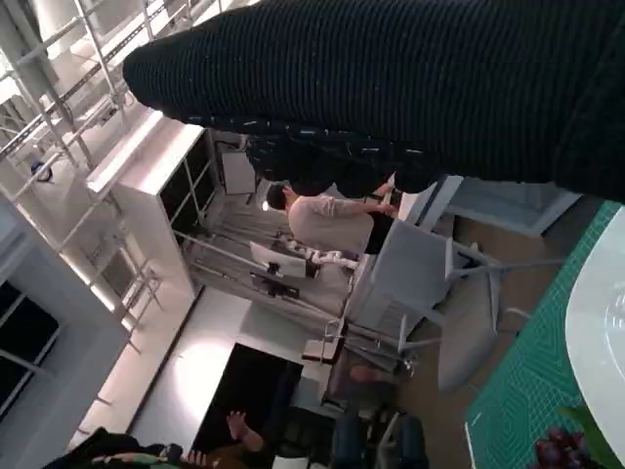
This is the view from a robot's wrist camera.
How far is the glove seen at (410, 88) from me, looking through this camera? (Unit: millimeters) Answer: around 69mm
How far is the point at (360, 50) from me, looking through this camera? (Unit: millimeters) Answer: around 71mm
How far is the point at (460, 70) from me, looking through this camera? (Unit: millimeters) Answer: around 64mm
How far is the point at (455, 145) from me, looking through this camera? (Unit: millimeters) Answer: around 69mm
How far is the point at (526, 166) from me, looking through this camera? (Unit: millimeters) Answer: around 66mm
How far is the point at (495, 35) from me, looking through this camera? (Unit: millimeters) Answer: around 61mm
